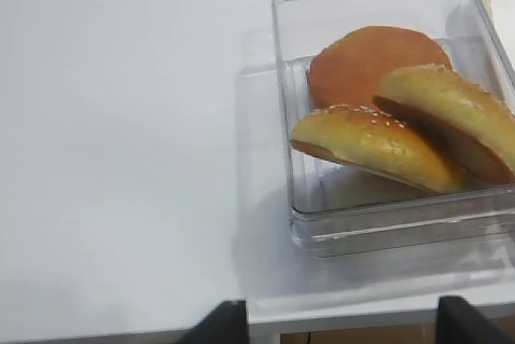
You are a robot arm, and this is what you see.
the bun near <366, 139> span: 3.2 in
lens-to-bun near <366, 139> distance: 9.4 in
